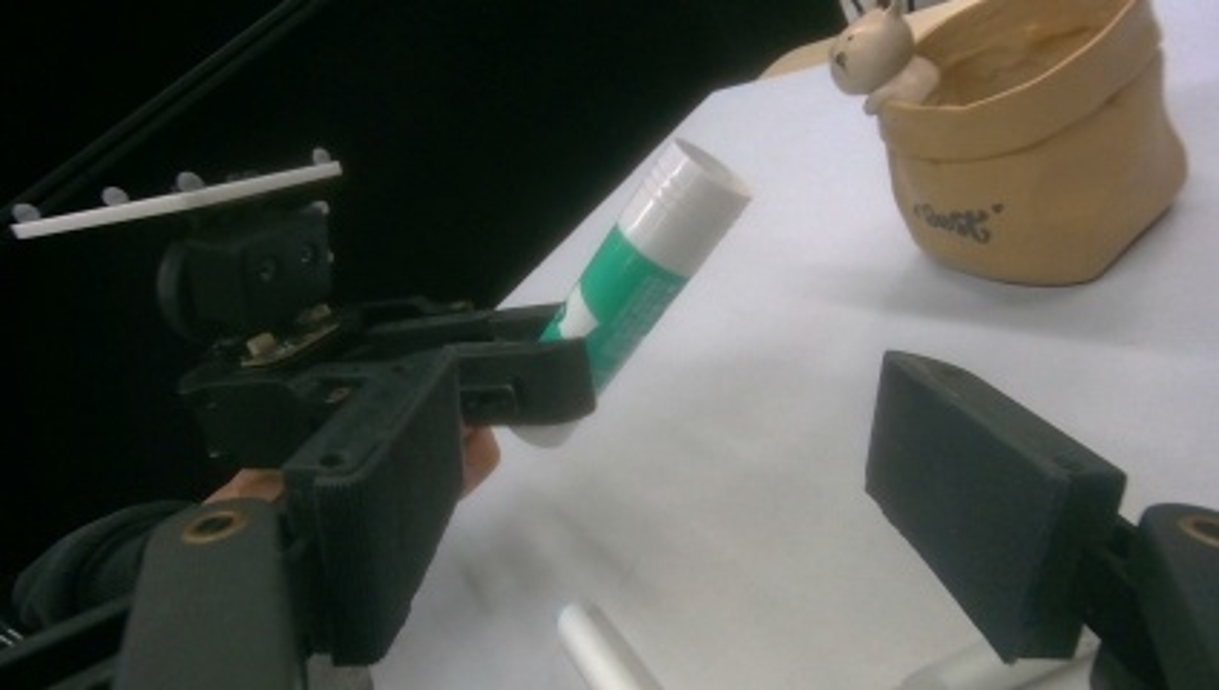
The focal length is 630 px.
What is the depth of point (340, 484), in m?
0.064
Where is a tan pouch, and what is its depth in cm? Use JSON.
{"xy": [1039, 150], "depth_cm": 18.2}
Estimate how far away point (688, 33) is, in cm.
118.9
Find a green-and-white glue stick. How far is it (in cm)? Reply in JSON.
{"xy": [682, 208], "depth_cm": 15.6}
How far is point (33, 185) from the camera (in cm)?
98.6
